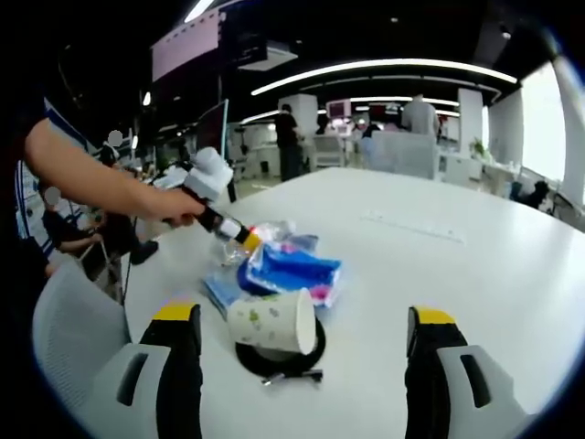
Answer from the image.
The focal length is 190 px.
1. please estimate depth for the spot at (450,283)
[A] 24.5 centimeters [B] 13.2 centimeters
[A]
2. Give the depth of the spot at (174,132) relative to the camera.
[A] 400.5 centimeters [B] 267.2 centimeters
[A]
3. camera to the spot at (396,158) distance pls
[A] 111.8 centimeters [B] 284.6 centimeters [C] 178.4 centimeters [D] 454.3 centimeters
[A]
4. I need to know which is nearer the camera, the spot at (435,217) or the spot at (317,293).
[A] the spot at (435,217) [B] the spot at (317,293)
[B]
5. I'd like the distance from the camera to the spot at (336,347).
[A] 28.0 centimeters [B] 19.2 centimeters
[B]
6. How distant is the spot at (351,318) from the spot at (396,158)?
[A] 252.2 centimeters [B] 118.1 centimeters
[B]
